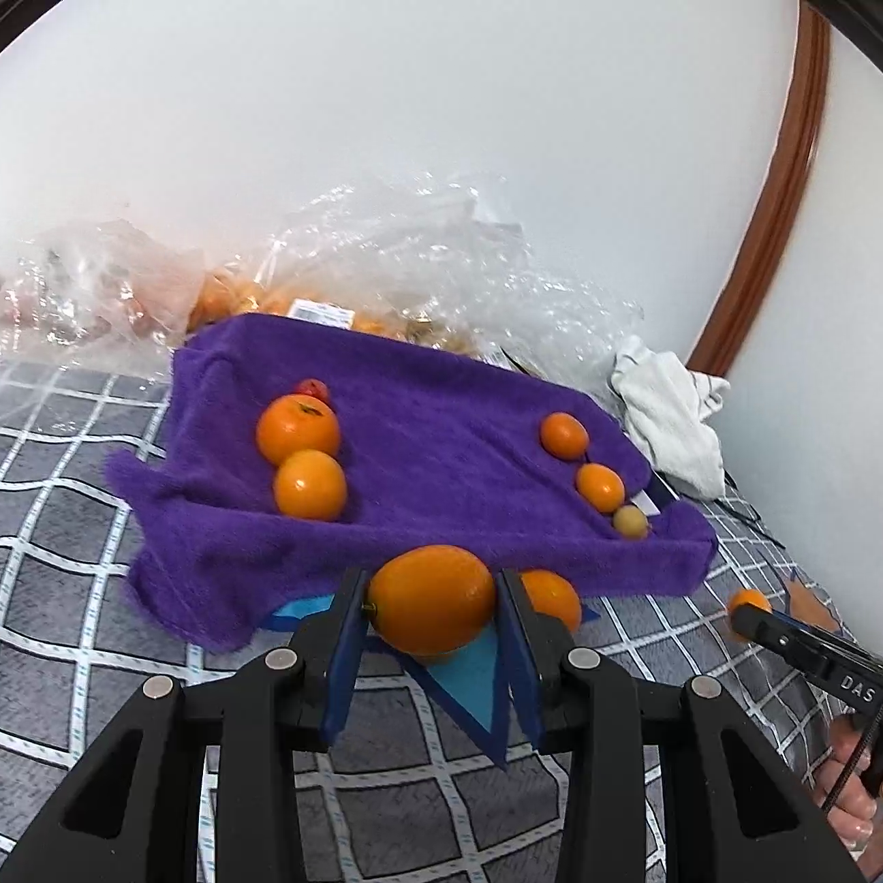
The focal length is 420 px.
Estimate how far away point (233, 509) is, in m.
0.144
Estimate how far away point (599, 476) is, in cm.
28.2
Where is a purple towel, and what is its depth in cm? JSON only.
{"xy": [443, 459], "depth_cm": 27.1}
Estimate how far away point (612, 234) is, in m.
0.463
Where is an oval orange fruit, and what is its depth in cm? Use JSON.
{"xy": [310, 484], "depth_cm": 17.1}
